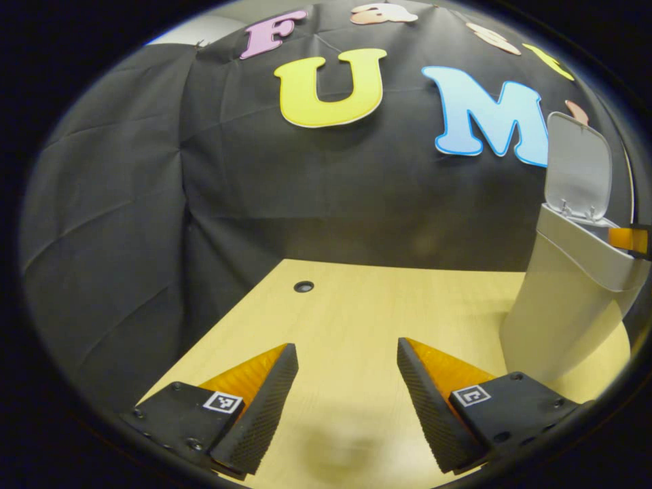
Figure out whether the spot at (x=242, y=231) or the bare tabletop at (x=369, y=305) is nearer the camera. I'd say the bare tabletop at (x=369, y=305).
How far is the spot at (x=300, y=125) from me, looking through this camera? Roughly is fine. Looks like 52 centimetres.
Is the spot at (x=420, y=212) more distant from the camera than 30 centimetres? yep
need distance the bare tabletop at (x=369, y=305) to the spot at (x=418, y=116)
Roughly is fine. It comes to 54 centimetres.
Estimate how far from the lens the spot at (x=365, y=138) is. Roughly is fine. 48 centimetres, roughly.
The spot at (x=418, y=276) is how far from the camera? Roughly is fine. It's 57 centimetres away.
